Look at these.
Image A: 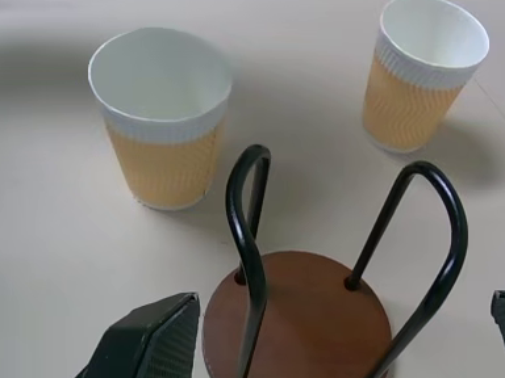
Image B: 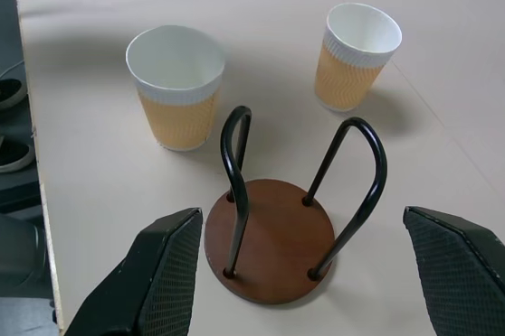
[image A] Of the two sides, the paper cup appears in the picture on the left.
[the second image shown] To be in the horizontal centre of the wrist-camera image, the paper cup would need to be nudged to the right.
